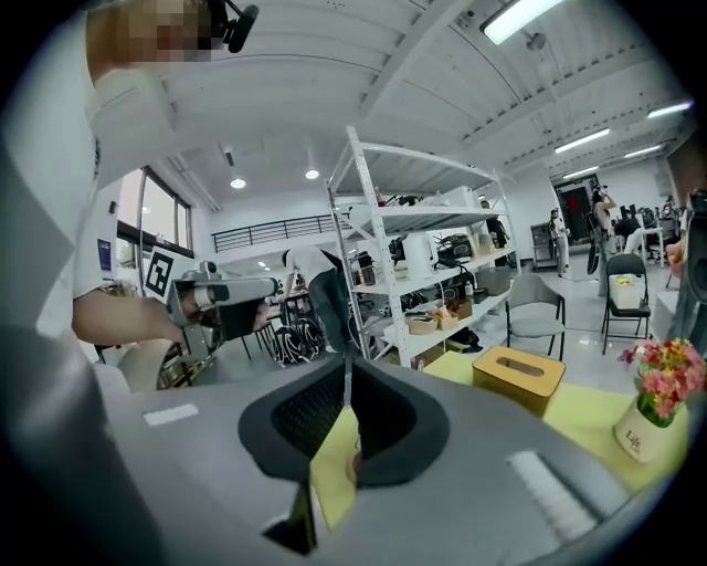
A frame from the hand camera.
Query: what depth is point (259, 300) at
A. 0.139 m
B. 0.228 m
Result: B
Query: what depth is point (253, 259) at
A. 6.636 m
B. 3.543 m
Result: A
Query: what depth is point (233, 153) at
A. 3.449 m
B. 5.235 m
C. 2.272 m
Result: A
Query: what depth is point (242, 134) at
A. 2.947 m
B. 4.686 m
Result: A
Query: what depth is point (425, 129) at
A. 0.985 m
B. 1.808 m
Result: B
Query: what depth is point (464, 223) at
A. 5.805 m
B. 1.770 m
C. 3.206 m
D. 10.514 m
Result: B
